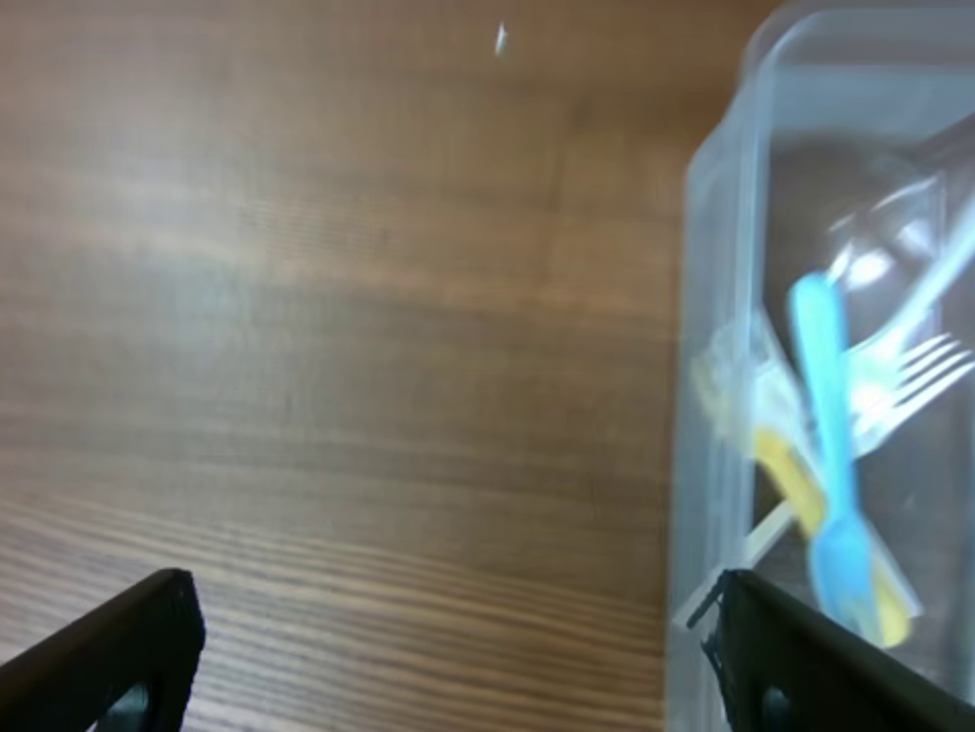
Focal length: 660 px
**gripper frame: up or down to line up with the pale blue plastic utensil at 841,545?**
down

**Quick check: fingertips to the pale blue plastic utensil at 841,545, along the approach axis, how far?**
6.2 inches

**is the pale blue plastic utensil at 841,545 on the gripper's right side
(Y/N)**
Y

